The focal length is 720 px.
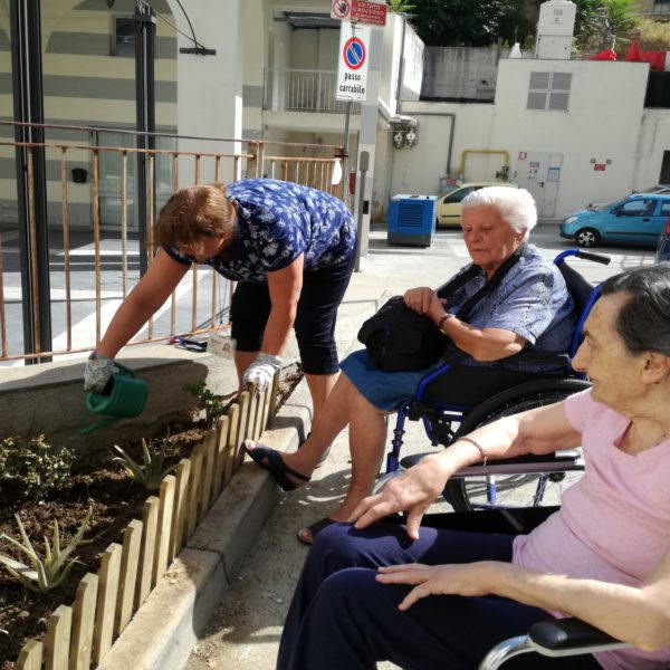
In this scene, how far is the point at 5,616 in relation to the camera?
6.90ft

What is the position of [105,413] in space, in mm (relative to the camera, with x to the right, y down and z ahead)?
(-937, 322, 2953)

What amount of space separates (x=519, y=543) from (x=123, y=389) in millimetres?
1731

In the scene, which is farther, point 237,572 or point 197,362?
point 197,362

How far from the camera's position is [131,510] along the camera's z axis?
2.74 meters

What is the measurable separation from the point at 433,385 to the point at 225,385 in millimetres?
1477

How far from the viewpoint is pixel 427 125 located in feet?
69.5

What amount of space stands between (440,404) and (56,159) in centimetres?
1221

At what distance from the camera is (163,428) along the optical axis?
3498 millimetres

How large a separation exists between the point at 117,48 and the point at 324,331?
12.0 meters

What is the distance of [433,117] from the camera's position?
2114cm

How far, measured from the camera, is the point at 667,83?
21172mm

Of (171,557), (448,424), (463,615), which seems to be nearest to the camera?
(463,615)

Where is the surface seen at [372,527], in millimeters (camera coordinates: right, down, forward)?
(95, 489, 1837)

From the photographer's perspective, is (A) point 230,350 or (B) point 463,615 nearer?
(B) point 463,615

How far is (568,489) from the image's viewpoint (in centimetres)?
184

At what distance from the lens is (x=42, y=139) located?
356 cm

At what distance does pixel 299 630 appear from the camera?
1640mm

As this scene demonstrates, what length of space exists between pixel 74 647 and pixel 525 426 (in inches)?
50.8

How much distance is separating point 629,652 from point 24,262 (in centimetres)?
330

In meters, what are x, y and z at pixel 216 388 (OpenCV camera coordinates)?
(-0.61, 0.27, 3.73)

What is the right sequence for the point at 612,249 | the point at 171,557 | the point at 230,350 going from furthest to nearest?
the point at 612,249, the point at 230,350, the point at 171,557

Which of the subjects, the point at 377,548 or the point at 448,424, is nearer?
the point at 377,548
